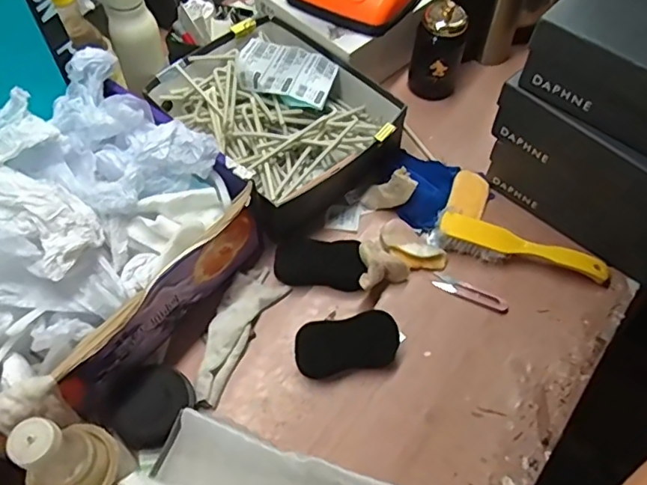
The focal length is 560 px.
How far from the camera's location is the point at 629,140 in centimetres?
61.4

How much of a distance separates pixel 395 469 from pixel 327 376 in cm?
13.2

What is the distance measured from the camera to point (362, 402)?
0.673 metres

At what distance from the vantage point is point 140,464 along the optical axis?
2.058ft

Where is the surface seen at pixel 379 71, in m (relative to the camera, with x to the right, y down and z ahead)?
(0.092, -0.282, 0.919)

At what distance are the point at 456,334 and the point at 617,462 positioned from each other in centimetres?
63.5

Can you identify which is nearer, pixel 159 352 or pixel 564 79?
pixel 564 79

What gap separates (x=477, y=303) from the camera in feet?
2.398

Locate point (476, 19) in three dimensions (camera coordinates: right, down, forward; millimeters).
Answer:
(252, -368, 918)

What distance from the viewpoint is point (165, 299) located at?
0.640 meters

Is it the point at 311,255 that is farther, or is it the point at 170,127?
the point at 311,255

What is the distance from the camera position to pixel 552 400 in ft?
2.166

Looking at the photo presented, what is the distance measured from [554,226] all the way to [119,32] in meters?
0.663

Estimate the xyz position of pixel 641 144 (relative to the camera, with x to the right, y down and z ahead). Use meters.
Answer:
(0.348, -0.108, 0.611)

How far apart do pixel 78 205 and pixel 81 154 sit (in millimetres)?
77

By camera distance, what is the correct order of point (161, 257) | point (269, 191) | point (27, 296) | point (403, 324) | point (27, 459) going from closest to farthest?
point (27, 459) < point (27, 296) < point (161, 257) < point (403, 324) < point (269, 191)

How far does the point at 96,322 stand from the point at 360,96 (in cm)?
50.3

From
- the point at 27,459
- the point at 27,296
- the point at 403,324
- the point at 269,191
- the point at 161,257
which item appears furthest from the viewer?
the point at 269,191

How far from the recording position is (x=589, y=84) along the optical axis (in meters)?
0.600

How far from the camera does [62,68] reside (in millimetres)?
687

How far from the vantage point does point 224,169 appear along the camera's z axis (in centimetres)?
66.9

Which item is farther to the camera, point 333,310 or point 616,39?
point 333,310

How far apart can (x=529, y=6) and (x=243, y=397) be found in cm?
78.4
